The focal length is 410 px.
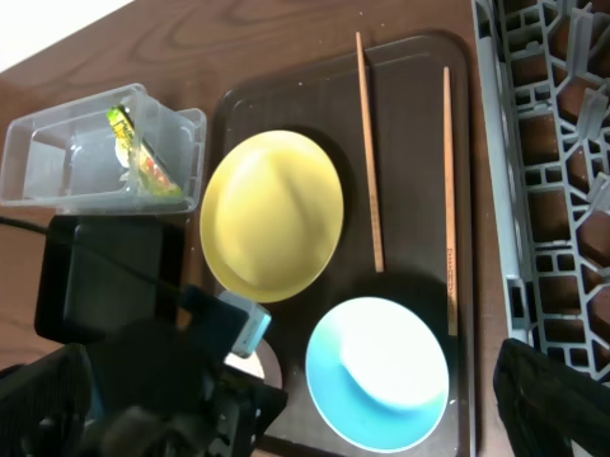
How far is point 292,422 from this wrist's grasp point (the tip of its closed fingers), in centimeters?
35.6

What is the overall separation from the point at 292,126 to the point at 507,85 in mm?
226

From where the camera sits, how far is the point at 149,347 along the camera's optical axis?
22.5 centimetres

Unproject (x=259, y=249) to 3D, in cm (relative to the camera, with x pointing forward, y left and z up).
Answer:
(45.9, 5.1, -2.3)

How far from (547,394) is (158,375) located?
191 millimetres

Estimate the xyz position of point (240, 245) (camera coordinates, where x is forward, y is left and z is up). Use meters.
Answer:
(0.473, 0.074, -0.020)

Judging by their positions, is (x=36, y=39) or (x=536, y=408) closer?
(x=536, y=408)

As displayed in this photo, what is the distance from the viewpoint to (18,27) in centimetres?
73.2

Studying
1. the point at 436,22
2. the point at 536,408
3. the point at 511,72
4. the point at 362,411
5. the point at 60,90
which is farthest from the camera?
the point at 60,90

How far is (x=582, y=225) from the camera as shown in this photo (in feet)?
1.02

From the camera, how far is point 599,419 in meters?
0.07

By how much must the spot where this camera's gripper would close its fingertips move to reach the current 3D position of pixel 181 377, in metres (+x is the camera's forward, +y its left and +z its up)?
(0.130, 0.064, -0.048)

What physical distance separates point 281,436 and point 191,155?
34.9 centimetres

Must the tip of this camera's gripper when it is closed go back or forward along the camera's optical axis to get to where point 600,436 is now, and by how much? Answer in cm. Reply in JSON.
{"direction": "back", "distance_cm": 2.8}

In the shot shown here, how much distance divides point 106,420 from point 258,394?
0.16 metres

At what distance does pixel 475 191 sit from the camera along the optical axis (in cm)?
35.7

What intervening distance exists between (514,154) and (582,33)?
0.09m

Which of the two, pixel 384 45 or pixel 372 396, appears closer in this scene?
pixel 372 396

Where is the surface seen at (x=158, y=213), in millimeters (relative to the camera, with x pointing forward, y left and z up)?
(551, 200, 20)

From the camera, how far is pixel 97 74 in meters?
0.68

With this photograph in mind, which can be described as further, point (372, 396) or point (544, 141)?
point (372, 396)

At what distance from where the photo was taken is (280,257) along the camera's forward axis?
444 millimetres

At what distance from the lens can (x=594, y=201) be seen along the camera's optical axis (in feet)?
0.92

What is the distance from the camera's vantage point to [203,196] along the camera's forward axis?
51.4 centimetres

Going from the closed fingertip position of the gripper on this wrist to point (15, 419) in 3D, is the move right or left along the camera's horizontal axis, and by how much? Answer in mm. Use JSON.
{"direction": "left", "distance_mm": 45}

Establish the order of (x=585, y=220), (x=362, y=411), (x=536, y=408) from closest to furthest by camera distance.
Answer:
(x=536, y=408) → (x=585, y=220) → (x=362, y=411)

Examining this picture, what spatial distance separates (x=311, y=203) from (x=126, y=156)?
0.30 meters
